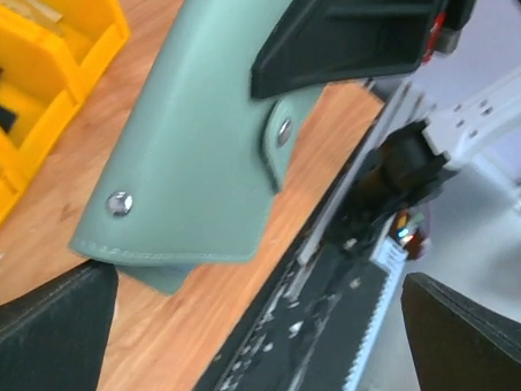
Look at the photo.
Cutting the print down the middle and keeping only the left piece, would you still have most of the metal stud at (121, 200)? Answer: Yes.
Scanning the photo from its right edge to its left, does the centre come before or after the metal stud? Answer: Before.
